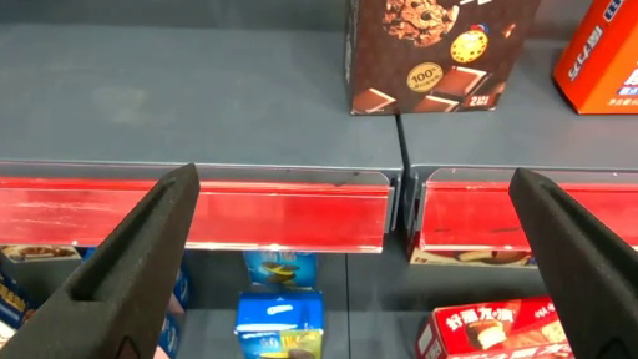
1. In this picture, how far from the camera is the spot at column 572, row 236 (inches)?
About 3.7 in
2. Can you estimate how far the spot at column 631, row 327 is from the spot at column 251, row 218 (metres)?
About 0.179 m
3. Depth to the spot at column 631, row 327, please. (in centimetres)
About 7.3 cm
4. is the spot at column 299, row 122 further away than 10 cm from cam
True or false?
True
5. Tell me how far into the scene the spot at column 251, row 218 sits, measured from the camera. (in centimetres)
About 22.5 cm
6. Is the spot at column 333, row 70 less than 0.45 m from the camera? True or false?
True
